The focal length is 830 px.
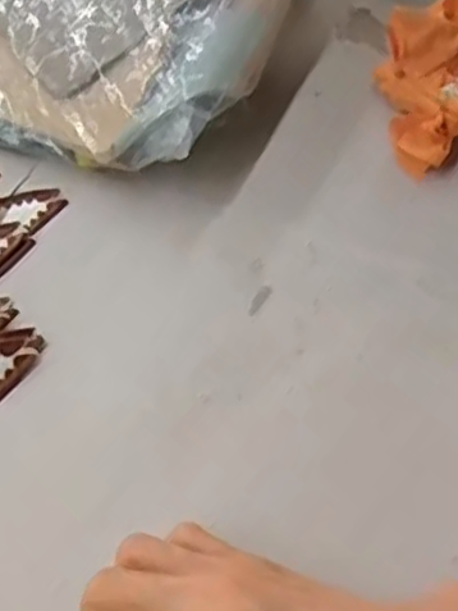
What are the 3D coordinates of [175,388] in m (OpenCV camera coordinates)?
(-0.026, 0.040, 0.404)

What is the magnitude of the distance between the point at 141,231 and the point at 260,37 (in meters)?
0.14

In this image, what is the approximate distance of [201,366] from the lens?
1.343 ft

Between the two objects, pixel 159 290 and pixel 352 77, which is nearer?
pixel 159 290

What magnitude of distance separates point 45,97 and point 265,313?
19.7 centimetres

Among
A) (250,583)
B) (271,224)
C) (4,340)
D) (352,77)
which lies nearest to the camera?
(250,583)

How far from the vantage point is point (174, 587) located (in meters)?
0.29

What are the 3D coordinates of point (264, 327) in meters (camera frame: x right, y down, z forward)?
(0.018, 0.011, 0.421)

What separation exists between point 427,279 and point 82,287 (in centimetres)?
18.1

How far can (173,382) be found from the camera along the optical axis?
15.99 inches

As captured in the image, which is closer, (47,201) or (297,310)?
(297,310)

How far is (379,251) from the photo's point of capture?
0.44 meters

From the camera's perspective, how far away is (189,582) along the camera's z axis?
292mm

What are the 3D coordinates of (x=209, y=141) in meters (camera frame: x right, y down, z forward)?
(-0.012, -0.099, 0.498)

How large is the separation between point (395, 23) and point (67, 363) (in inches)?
10.41

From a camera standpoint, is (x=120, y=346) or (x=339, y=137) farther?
(x=339, y=137)

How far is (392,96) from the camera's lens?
19.75 inches

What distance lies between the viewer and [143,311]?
0.43 meters

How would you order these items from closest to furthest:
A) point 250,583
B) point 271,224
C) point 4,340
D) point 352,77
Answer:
1. point 250,583
2. point 4,340
3. point 271,224
4. point 352,77

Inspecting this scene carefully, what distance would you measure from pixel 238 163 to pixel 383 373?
0.529 feet

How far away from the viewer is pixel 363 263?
1.432ft

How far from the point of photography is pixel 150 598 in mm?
292

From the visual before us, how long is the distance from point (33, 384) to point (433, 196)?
23.9 cm
